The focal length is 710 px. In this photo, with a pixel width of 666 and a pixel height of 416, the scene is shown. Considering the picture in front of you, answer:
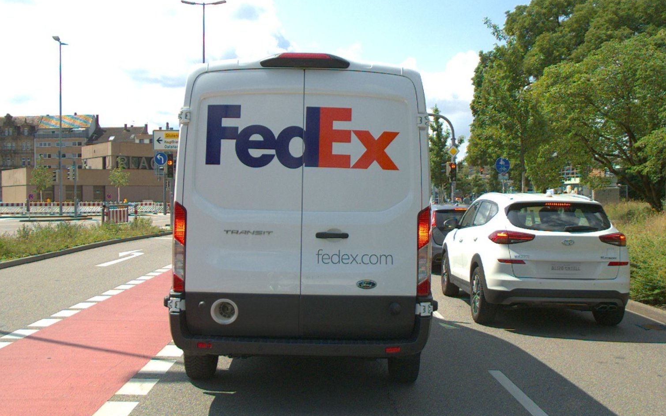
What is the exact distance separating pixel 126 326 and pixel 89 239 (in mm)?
13473

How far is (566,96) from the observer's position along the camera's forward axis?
1322 inches

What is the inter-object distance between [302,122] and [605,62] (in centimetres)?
2919

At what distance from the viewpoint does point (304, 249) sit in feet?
16.5

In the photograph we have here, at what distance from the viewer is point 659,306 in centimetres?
1012

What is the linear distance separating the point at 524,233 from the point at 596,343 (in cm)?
145

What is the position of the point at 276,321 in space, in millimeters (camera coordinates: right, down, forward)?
(-402, 773, 5100)

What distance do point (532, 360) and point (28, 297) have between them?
296 inches

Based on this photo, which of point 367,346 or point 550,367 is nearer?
point 367,346

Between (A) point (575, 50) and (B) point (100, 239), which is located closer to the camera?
(B) point (100, 239)

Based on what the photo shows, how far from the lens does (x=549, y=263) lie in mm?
8576

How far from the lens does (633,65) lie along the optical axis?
30.3 m

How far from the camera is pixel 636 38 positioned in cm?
3207

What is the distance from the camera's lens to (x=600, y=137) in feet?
105

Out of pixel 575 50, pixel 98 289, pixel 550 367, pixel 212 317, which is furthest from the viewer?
pixel 575 50

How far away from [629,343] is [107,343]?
5.71 m

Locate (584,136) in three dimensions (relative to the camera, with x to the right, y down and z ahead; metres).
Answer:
(11.86, -3.24, 33.77)

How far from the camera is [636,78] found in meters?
31.0

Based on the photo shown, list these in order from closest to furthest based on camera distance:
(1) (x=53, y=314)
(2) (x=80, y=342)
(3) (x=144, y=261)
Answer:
(2) (x=80, y=342) → (1) (x=53, y=314) → (3) (x=144, y=261)

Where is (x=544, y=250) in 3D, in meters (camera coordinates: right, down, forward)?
(2.53, 0.48, 8.57)

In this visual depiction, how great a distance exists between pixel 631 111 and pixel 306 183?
30.0m

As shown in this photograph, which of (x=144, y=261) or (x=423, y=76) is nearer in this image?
(x=423, y=76)

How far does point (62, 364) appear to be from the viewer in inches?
256
